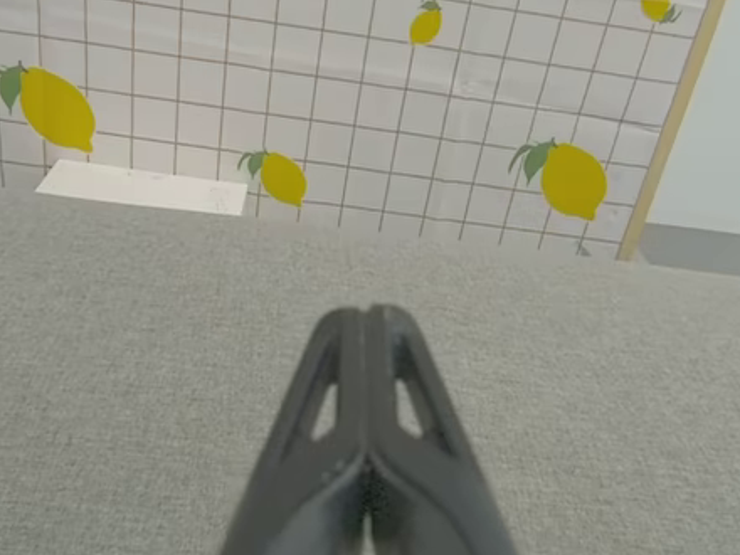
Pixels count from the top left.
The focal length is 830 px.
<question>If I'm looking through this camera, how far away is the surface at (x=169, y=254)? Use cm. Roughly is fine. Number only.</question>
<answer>38</answer>
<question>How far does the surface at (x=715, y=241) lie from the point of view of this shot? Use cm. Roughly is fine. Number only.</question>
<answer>121</answer>
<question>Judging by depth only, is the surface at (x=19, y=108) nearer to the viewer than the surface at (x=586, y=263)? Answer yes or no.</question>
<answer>no</answer>
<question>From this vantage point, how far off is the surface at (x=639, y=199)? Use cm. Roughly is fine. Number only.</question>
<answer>97</answer>
